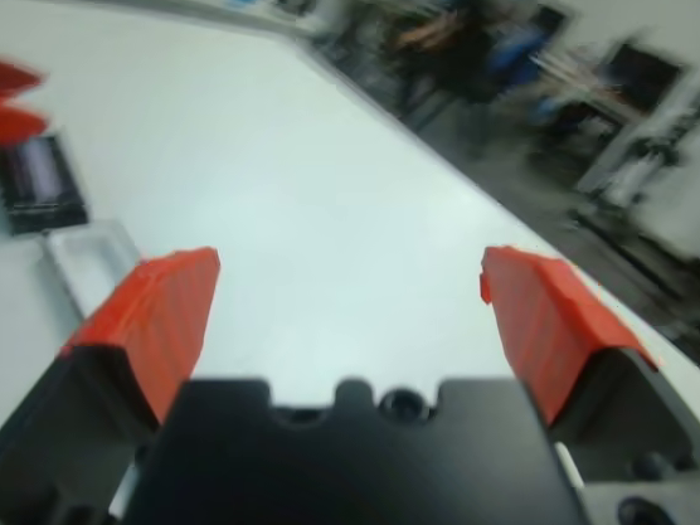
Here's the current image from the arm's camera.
Estimate how far from the lens the surface at 137,110 is. [cm] Leave out the unit.
Answer: 44.7
What's the range from the camera to the surface at 343,8 (cm)? Leave out the unit.
Answer: 266.2
Which has the lower depth value, the surface at 9,0 or the surface at 253,165?
Answer: surface at 253,165
the depth at the surface at 583,54 (cm)? Leave out the unit.
Answer: 296.4
